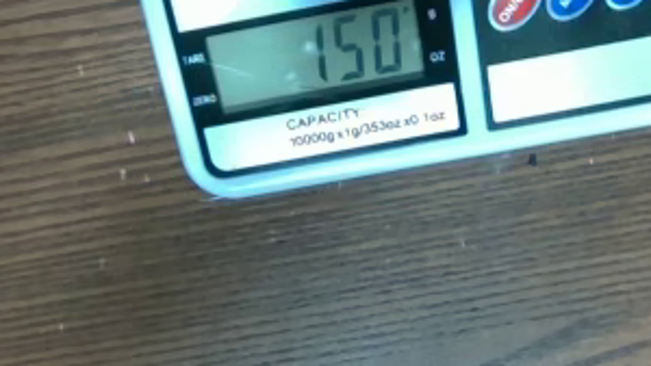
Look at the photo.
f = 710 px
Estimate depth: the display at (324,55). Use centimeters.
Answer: 17.6 centimeters, roughly.
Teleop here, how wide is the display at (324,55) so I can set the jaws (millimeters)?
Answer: Looks like 19 millimeters.
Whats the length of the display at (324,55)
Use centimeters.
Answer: My estimate is 5.2 centimeters.
